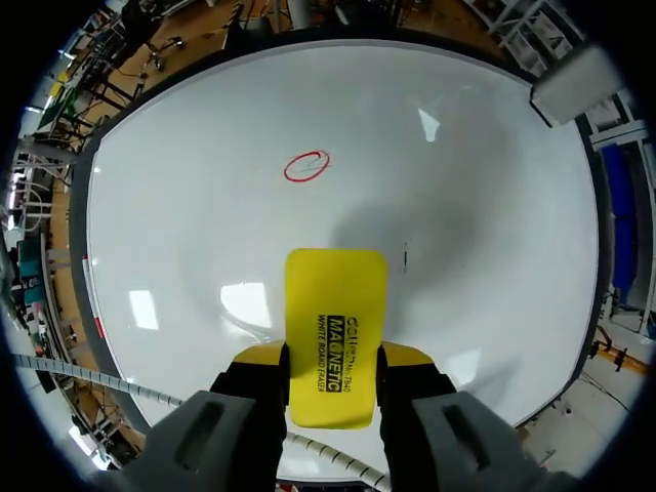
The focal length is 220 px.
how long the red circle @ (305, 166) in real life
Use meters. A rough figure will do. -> around 0.04 m
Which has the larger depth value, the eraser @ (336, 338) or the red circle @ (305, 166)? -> The red circle sits farther back.
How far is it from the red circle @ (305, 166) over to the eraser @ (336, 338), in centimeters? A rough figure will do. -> I'd say 13 cm.
